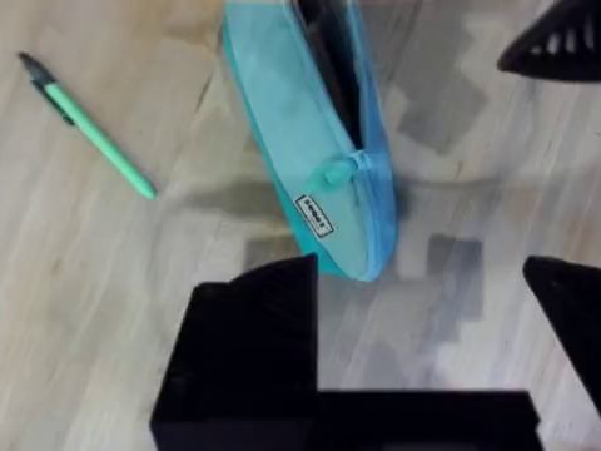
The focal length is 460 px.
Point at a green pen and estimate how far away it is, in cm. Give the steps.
Pixel: (43, 80)
Edges: (18, 53), (149, 198)
Size in the image = sqrt((149 - 18)**2 + (198 - 53)**2) = 195 px
Physical size ~ 14.7 cm
Depth = focal length * physical size / size in the image = 460 * 14.7 / 195 = 34.7 cm
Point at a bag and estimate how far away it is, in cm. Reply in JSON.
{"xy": [293, 39], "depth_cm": 27.1}
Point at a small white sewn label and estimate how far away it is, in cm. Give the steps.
Pixel: (311, 211)
Edges: (300, 197), (328, 234)
Size in the image = sqrt((328 - 300)**2 + (234 - 197)**2) = 46 px
Physical size ~ 3.2 cm
Depth = focal length * physical size / size in the image = 460 * 3.2 / 46 = 32.0 cm
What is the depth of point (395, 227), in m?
0.33
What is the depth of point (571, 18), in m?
0.15
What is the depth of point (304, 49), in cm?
26.9
